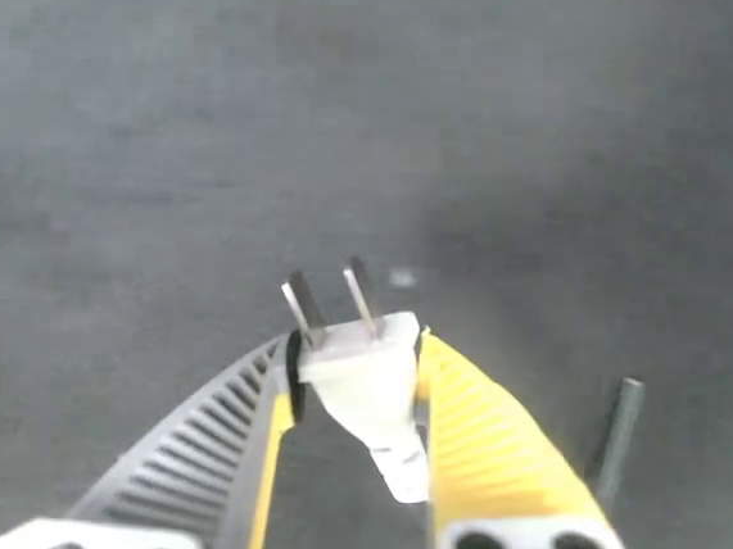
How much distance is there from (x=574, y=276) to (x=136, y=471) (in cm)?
13.2

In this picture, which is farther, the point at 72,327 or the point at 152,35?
the point at 72,327

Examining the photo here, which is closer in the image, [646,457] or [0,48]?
[0,48]

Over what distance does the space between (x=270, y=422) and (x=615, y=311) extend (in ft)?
0.400

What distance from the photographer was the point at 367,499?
0.216m

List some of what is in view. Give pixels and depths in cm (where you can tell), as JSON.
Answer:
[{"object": "prongs", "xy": [361, 300]}, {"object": "two-prong plug", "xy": [365, 377], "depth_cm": 11.5}, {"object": "dark table", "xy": [141, 118], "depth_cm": 14.8}]

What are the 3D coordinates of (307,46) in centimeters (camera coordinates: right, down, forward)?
(-1.4, -5.6, 14.2)

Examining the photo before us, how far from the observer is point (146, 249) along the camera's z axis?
0.544ft

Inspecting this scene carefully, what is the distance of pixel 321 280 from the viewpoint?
0.172 meters

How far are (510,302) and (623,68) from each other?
7.0 centimetres

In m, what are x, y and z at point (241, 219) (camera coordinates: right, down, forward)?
(-0.035, -0.015, 0.163)

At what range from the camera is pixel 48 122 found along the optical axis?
148 mm

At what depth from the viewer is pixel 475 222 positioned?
16.5 cm

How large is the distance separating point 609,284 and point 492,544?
0.381ft

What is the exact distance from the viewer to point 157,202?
0.522 ft

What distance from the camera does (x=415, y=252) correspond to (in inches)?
6.64

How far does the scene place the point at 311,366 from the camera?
11.5 centimetres

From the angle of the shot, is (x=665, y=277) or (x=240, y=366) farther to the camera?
(x=665, y=277)
